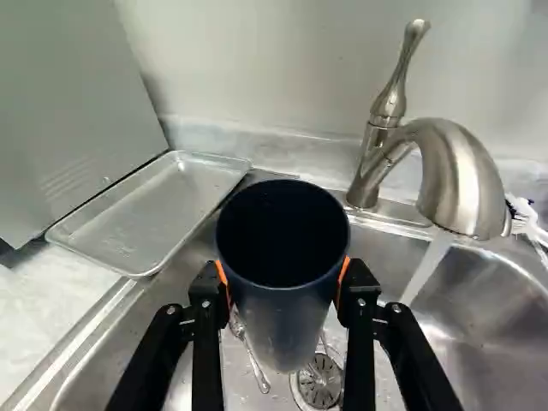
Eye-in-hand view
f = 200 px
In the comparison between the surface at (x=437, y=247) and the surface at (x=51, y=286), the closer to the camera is the surface at (x=437, y=247).
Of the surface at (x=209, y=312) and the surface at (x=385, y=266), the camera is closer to the surface at (x=209, y=312).
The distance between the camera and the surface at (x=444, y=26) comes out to 11.3 in.
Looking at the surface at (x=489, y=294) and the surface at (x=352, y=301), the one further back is the surface at (x=489, y=294).
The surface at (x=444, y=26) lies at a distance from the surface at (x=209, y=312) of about 18.3 in.
